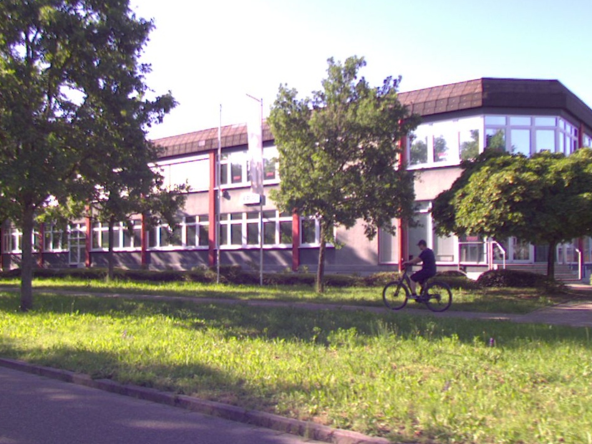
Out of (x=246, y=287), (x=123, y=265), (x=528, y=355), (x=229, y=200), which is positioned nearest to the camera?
(x=528, y=355)

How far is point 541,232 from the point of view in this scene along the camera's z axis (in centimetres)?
1772

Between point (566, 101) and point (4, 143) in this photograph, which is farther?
point (566, 101)

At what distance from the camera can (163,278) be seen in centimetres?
3084

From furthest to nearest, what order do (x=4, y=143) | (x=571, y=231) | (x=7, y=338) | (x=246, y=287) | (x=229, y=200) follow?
(x=229, y=200), (x=246, y=287), (x=571, y=231), (x=4, y=143), (x=7, y=338)

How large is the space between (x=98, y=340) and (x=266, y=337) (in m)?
2.91

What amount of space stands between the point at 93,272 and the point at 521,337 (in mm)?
28400

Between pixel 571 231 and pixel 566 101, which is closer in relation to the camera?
pixel 571 231

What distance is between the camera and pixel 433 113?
91.9 ft

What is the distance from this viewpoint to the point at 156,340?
10570 mm

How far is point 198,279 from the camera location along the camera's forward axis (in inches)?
1150

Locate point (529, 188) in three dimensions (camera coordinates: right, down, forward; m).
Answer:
(6.36, -0.88, 17.56)

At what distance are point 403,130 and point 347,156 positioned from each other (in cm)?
212

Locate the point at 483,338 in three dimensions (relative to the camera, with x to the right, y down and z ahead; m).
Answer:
(2.94, 1.80, 10.01)

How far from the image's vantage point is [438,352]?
31.3 feet

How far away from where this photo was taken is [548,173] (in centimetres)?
1868

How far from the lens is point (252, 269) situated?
28.2m

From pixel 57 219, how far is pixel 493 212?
68.2ft

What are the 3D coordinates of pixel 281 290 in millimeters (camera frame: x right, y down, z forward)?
(-595, 2592, 23923)

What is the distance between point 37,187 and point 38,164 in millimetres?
807

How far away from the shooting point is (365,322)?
12.4 metres

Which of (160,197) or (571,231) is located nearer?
(571,231)

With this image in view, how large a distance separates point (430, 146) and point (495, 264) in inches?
231
